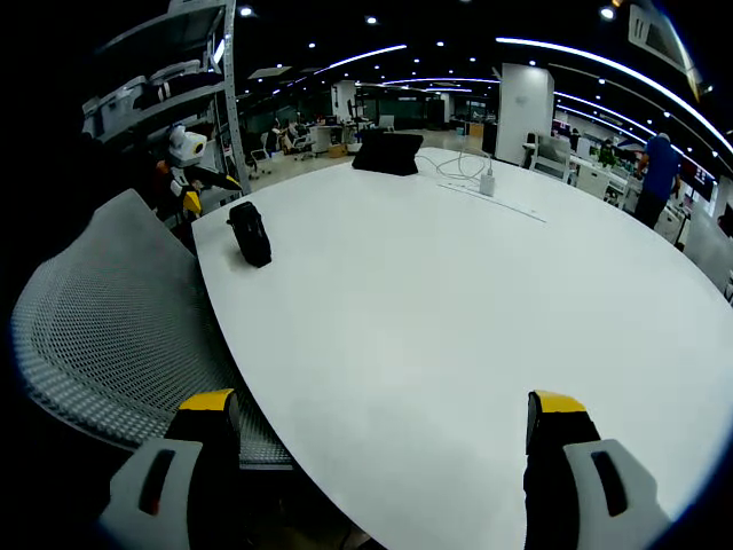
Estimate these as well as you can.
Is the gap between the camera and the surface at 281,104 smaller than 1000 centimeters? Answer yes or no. yes
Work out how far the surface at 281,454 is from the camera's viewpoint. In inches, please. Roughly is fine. Somewhere near 6 inches.
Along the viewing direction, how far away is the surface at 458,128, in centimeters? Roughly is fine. Somewhere near 487 centimeters.
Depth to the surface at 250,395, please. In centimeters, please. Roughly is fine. I'd say 20 centimeters.
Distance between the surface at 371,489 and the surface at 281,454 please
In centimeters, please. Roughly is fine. That's roughly 7 centimeters.
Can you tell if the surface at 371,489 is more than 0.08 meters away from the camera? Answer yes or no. yes
